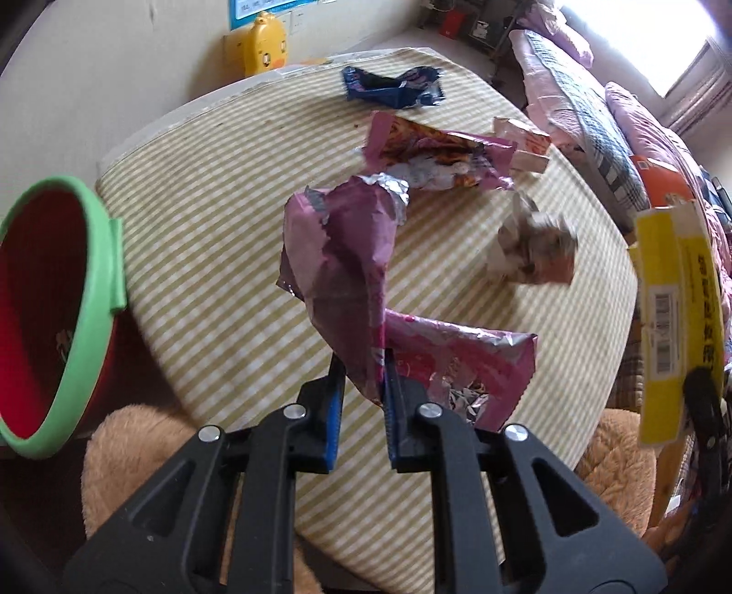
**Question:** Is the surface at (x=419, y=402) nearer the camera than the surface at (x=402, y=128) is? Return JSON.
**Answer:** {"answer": true}

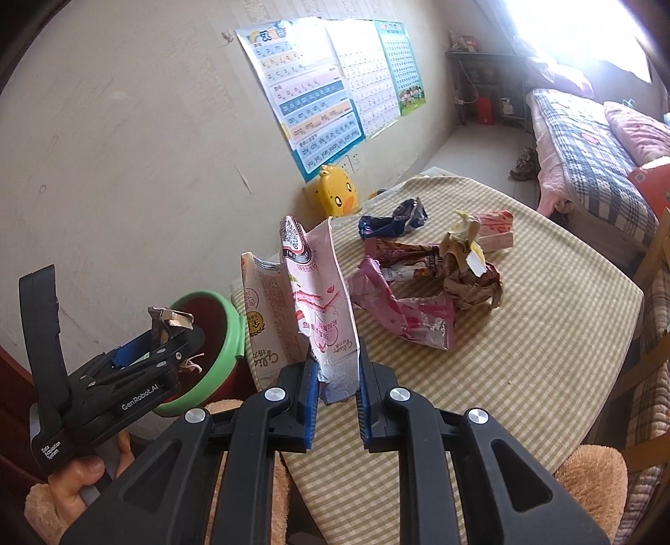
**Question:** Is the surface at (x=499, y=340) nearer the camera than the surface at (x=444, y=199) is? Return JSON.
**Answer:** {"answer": true}

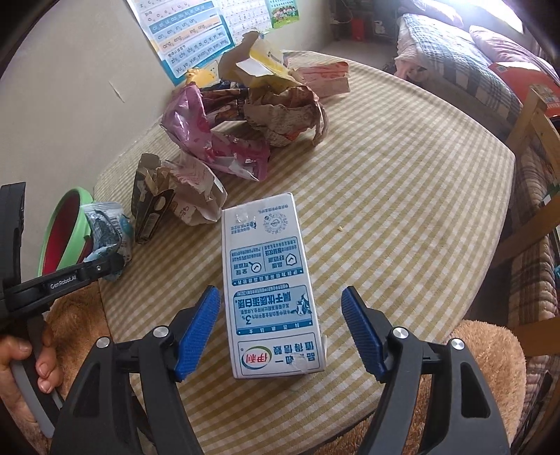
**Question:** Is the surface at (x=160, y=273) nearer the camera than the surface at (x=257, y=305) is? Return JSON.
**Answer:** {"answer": false}

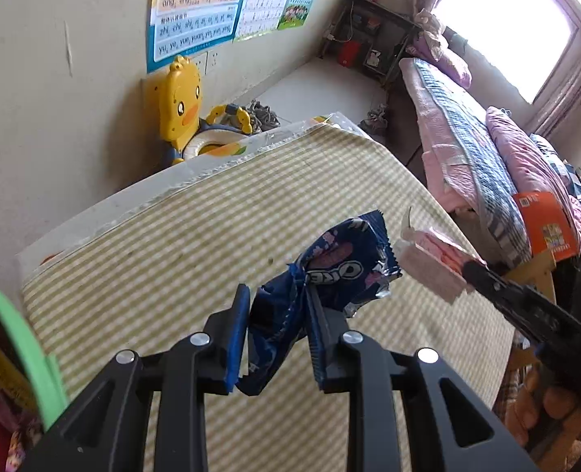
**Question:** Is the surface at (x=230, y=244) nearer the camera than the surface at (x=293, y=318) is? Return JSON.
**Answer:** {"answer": false}

